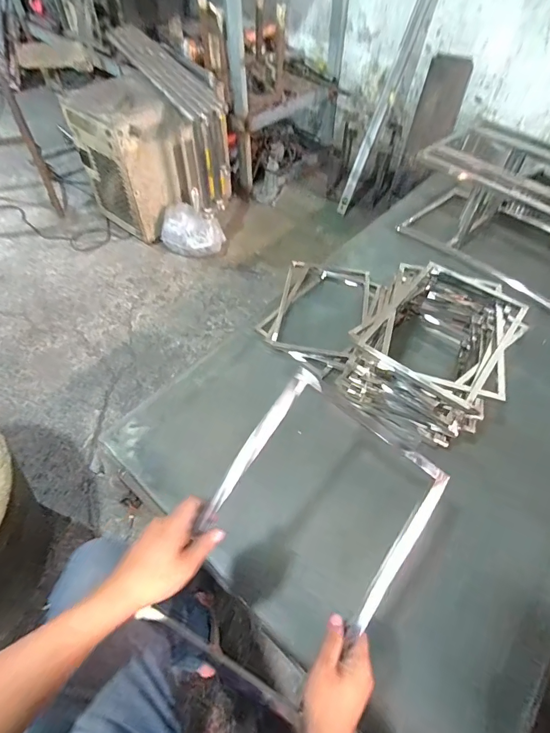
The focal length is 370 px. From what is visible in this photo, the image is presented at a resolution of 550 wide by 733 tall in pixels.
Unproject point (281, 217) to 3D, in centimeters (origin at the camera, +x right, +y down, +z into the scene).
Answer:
(3.0, -70.2, 176.6)

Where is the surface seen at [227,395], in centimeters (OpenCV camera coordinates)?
(-12.4, 7.6, 98.3)

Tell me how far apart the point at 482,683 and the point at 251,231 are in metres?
1.64

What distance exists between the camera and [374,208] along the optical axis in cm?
181.0

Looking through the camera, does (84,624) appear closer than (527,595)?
Yes

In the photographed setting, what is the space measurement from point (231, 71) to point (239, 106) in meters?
0.13

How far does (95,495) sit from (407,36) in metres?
1.90

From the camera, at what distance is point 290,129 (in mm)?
1991

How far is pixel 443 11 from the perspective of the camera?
1.38 meters

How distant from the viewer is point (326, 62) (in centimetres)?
172.5

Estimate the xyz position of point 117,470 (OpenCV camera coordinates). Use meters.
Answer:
(-0.364, 0.240, 0.864)

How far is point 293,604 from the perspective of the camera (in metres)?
0.74

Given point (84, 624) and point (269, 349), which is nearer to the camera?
point (84, 624)

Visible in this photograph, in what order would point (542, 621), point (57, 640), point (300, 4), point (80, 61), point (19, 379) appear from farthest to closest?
point (300, 4) > point (80, 61) > point (19, 379) > point (542, 621) > point (57, 640)

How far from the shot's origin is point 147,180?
1409 millimetres

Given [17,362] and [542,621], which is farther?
[17,362]

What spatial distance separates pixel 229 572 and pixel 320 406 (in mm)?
407

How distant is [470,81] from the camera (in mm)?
1460

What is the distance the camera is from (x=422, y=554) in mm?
755

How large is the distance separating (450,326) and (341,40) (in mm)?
1449

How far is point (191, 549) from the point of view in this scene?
0.43 m

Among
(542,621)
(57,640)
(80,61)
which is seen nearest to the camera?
(57,640)

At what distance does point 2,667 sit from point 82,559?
182 millimetres
